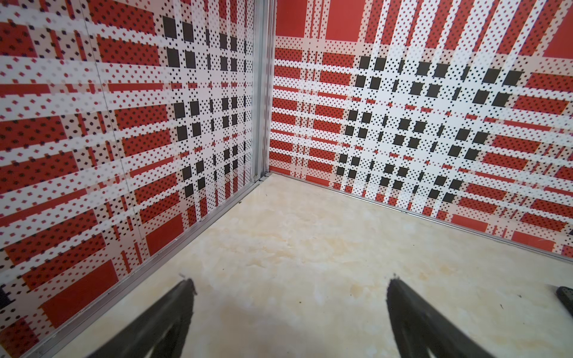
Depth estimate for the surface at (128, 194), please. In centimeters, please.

27.8 cm.

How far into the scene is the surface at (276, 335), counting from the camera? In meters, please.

0.212 m.

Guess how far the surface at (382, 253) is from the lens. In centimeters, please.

33.3 cm.

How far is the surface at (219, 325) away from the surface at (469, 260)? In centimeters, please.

39.9 cm.

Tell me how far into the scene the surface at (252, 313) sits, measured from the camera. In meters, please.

0.229 m.

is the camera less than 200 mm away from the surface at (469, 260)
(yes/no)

No.

